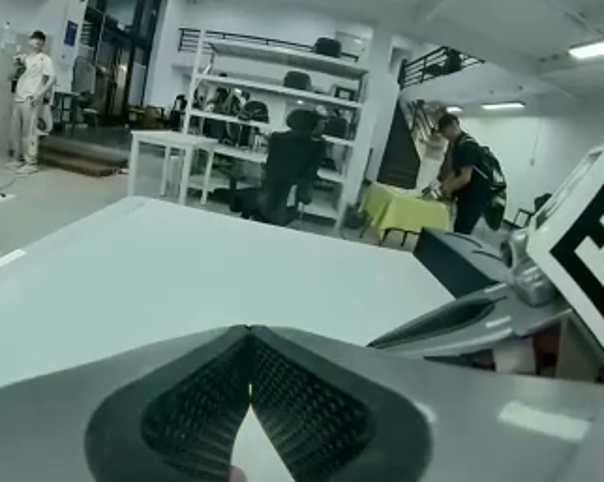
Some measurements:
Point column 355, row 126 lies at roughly eleven feet from the camera.
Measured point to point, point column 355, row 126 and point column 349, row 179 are two feet apart.
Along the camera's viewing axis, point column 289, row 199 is seven feet out.
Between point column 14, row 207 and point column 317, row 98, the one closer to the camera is point column 14, row 207.
